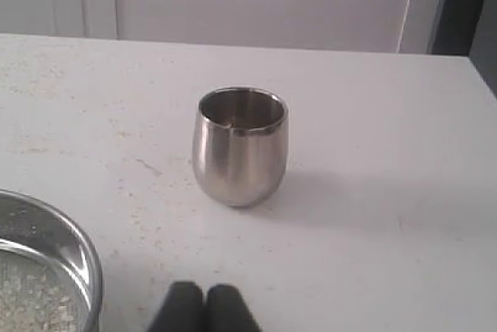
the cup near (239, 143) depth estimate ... 43.6 centimetres.
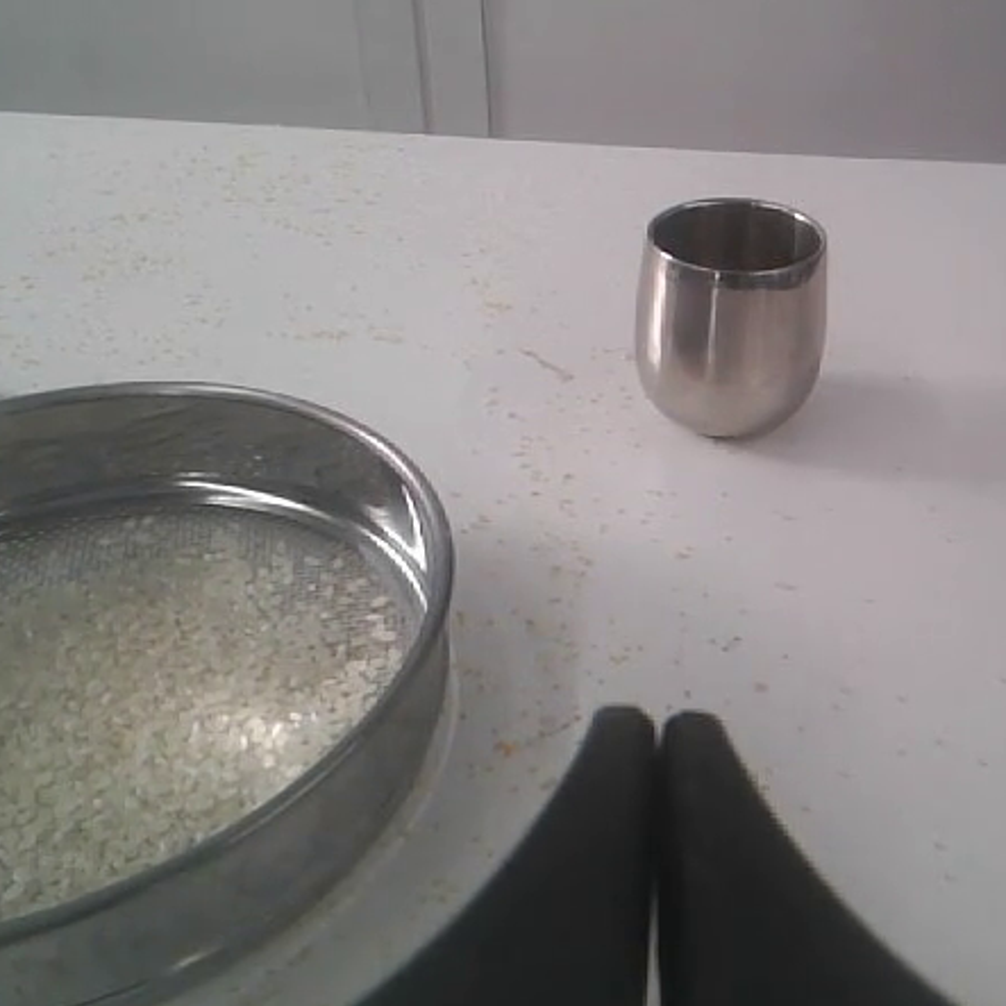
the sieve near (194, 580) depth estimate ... 36.4 centimetres.
